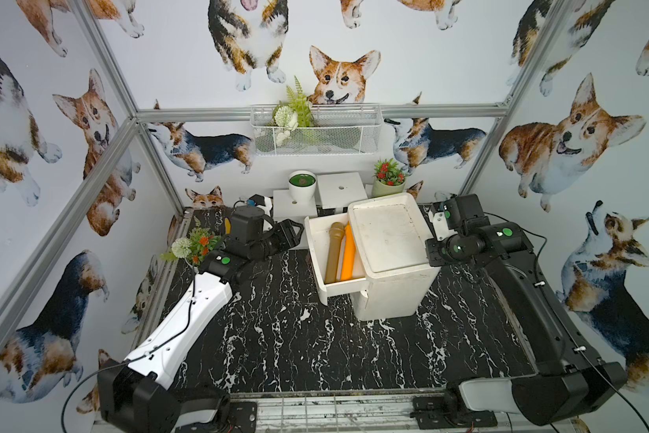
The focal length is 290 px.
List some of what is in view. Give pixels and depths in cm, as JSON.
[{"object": "white drawer cabinet", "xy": [389, 237], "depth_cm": 83.2}, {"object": "green fern white flowers", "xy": [296, 110], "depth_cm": 82.6}, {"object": "red flower pot plant", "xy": [389, 177], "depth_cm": 95.1}, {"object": "white cup green top", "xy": [302, 184], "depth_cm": 98.8}]
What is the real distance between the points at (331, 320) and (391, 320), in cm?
18.8
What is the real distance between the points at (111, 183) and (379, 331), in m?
0.896
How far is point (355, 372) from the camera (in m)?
0.830
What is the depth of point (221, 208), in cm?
125.7
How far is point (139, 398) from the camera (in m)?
0.384
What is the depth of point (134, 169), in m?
0.949
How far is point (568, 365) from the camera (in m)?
0.398
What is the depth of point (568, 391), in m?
0.379
